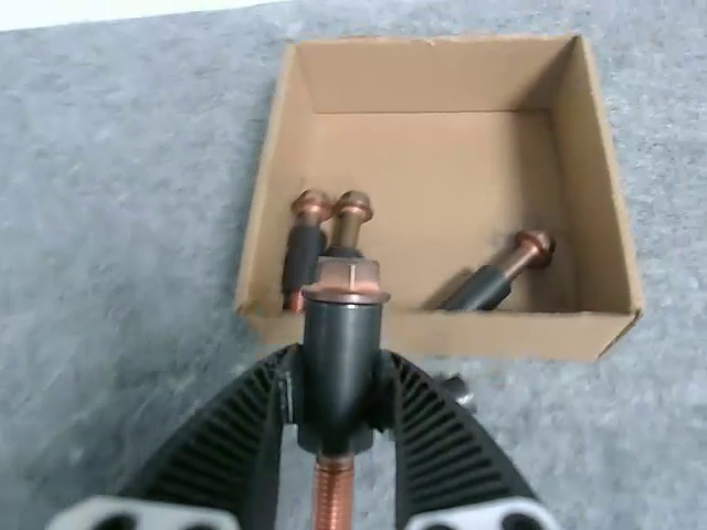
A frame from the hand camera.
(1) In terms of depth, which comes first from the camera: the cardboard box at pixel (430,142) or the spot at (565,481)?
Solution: spot at (565,481)
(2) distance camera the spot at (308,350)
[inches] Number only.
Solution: 4.7
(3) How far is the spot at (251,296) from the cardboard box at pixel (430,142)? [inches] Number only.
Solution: 5.8
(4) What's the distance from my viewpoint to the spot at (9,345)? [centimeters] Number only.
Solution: 24.6
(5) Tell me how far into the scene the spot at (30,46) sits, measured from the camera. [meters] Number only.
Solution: 0.376
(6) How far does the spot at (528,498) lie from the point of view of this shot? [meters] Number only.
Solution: 0.079
